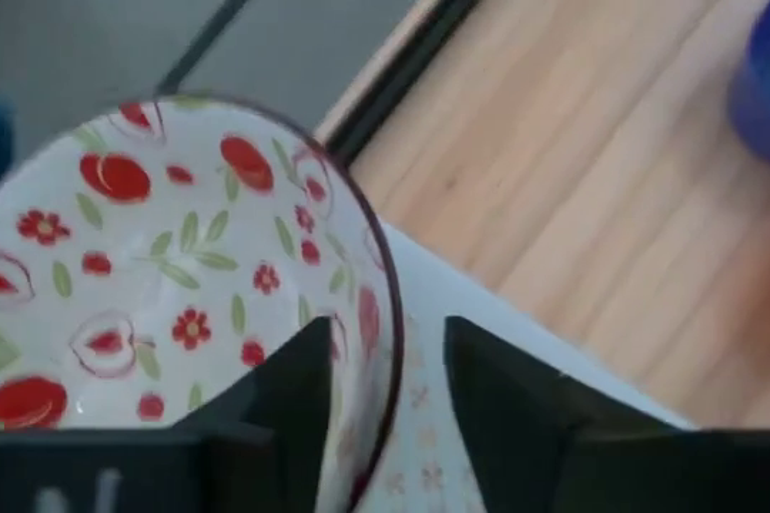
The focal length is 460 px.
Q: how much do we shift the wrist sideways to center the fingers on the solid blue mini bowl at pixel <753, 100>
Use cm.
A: 21.3 cm right or so.
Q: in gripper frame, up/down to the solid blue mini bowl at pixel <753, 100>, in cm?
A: 5.3 cm up in the wrist view.
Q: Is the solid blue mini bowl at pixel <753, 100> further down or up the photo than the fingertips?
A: In the photo, the solid blue mini bowl at pixel <753, 100> appears further up.
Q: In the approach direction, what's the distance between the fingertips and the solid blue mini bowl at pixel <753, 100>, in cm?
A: Roughly 17.3 cm.
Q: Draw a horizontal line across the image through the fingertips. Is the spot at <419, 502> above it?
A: No.
